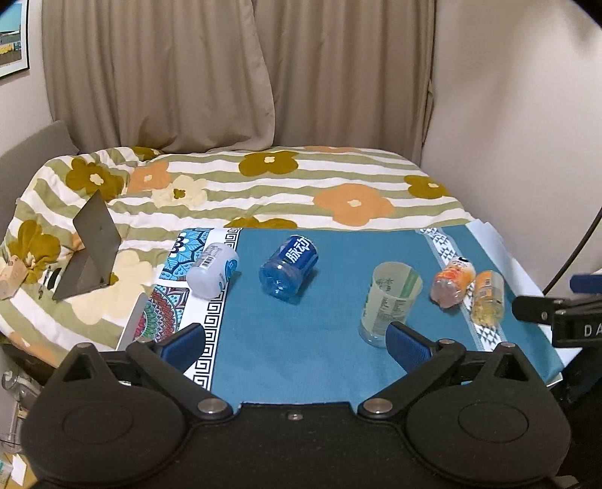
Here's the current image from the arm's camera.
1. The teal cloth at x=320, y=357 or pixel x=465, y=415, farther from camera?
The teal cloth at x=320, y=357
2. How far is the cup at x=391, y=305 from me, looking through this camera? A rough figure will do.
Around 31 cm
3. Camera-to-pixel x=238, y=95 range? A rough figure will do.
Around 122 cm
4. Compare pixel x=175, y=158 with pixel x=85, y=302: which one is closer to the camera?
Pixel x=85, y=302
